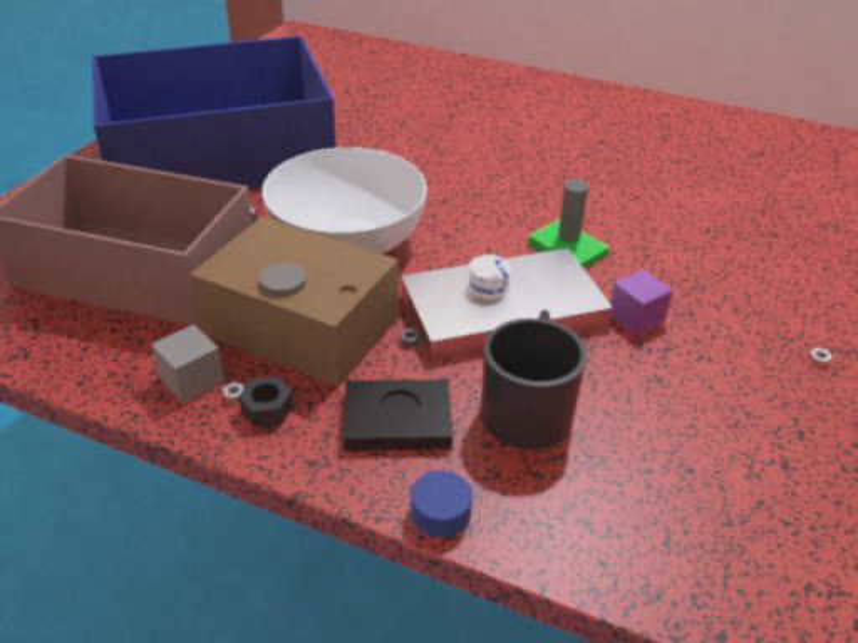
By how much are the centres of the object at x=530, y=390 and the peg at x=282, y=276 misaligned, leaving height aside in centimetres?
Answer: 22.9
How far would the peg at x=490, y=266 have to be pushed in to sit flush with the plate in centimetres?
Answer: 2.4
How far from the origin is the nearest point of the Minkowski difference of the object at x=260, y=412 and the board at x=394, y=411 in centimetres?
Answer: 4.4
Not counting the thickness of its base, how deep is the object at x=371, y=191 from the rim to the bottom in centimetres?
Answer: 6.4
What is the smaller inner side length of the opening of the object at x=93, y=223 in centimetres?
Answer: 11.6
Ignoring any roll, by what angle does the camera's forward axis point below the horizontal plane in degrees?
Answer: 40
